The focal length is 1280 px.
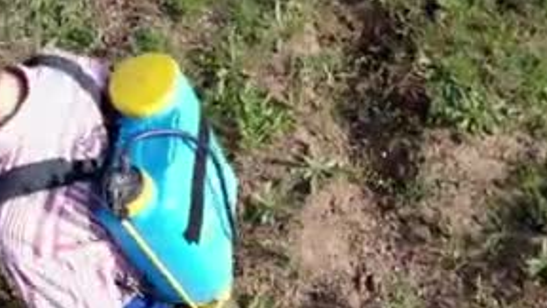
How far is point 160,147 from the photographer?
3.11m

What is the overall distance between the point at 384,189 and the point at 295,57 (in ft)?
2.16

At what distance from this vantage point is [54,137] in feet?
10.0

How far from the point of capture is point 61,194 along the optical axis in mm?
3058

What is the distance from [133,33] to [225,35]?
1.19 feet

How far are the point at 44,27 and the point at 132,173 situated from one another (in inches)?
84.6

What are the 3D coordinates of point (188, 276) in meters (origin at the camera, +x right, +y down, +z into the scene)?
(-0.22, 0.32, 3.30)

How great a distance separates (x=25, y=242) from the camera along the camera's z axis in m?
3.01

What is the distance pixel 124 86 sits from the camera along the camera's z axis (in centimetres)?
312

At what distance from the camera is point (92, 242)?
3.15m

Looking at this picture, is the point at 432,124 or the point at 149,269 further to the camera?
the point at 432,124

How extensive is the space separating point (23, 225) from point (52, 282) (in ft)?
0.55

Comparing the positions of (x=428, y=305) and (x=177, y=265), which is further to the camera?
(x=428, y=305)

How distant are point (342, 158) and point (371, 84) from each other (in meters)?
0.36

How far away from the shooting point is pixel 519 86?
498 centimetres

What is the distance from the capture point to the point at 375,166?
4801mm

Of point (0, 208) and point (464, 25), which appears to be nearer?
point (0, 208)

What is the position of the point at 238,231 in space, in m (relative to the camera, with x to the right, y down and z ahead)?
(-0.12, 0.27, 4.48)

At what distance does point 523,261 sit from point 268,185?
940 mm

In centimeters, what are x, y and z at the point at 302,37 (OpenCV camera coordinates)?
(12, -46, 511)

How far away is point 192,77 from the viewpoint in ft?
16.2
